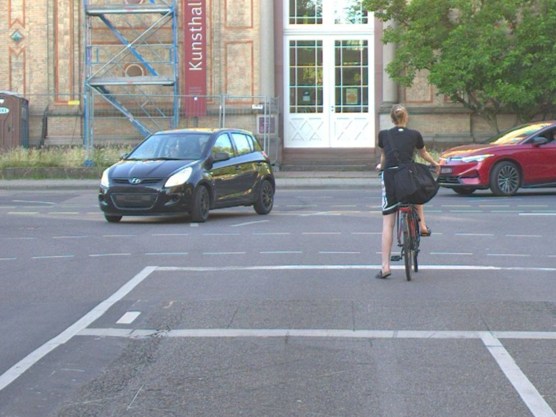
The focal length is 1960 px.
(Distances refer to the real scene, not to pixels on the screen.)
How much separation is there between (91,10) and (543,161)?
825 inches

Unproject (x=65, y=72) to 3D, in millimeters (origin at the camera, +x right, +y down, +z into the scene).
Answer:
(-6233, -3968, 57817)

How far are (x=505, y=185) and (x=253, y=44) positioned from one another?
60.9ft

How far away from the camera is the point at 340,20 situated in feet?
187

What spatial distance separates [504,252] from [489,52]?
2784 cm

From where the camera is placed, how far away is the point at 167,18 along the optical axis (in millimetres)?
57023

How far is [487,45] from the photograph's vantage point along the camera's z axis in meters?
52.1

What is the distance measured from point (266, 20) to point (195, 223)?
2705 cm

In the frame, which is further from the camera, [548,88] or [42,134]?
[42,134]

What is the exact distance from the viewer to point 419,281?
19.2 meters

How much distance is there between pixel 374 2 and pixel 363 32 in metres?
0.95

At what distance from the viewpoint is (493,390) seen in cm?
1153

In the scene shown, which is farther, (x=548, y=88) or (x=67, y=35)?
(x=67, y=35)

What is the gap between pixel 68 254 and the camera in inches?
944

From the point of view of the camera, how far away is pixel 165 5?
5481 centimetres

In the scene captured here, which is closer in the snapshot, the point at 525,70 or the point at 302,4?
the point at 525,70

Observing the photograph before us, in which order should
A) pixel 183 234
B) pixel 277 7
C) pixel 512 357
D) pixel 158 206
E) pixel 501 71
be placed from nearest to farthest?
pixel 512 357, pixel 183 234, pixel 158 206, pixel 501 71, pixel 277 7

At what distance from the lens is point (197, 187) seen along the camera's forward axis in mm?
30791

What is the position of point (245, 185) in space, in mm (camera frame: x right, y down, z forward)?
(-525, -369, 31672)

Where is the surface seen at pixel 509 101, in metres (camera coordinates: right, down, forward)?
(6.38, -2.93, 53.75)

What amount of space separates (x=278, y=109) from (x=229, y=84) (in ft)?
5.63

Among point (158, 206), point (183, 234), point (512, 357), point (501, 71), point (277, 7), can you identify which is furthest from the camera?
point (277, 7)

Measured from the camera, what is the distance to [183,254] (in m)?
23.5
